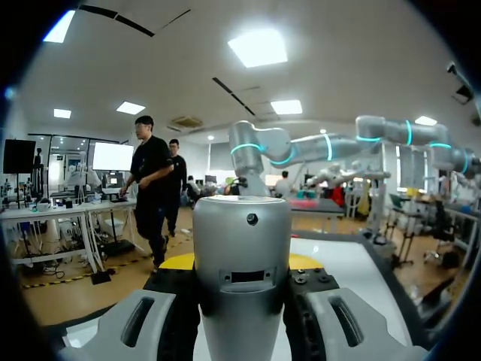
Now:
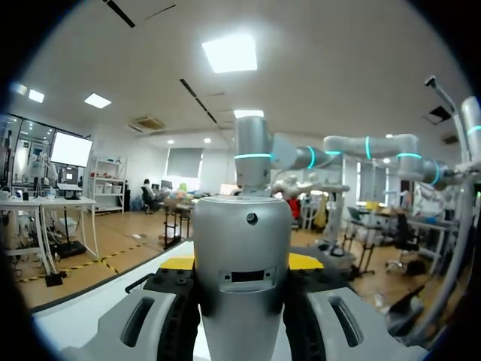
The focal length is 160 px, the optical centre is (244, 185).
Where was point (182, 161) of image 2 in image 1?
[224, 155]
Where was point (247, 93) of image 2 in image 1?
[282, 84]
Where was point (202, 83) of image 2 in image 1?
[236, 79]
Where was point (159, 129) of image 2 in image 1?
[198, 127]
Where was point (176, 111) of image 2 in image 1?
[214, 108]
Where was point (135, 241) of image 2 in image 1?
[184, 235]
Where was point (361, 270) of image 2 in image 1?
[401, 259]
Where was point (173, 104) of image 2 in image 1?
[209, 102]
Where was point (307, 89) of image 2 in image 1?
[339, 75]
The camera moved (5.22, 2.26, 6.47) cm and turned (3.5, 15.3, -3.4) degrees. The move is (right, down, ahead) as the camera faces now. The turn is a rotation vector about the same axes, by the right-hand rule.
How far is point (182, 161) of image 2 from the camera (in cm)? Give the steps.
Same point in image 1: (224, 155)
Lens distortion: small
Corrected for the turn = (224, 155) rotated by (-3.5, -15.3, 3.4) degrees = (180, 161)
Shift in x = 180 - 182 = -2 px, too small to triangulate
Depth by eye ~ 512.0 cm
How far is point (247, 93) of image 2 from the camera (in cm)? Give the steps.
Same point in image 1: (282, 84)
Lens distortion: too large to triangulate
Depth by eye ~ 236.3 cm
